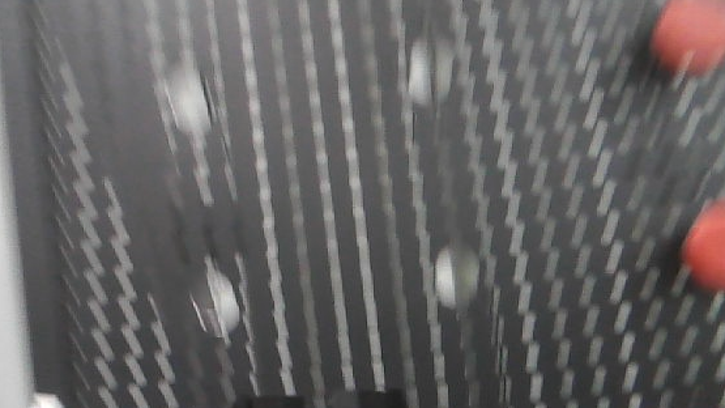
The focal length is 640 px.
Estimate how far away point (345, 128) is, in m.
0.337
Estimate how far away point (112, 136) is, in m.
0.347
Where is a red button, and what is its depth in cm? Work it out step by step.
Pixel: (716, 247)
Edge pixels: (715, 202), (715, 290)
Span in the image = 290 - 202 = 88 px
Actual span ~ 4.6 cm
Depth = focal length * actual span / span in the image = 640 * 4.6 / 88 = 33.5 cm
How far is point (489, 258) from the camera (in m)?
0.333
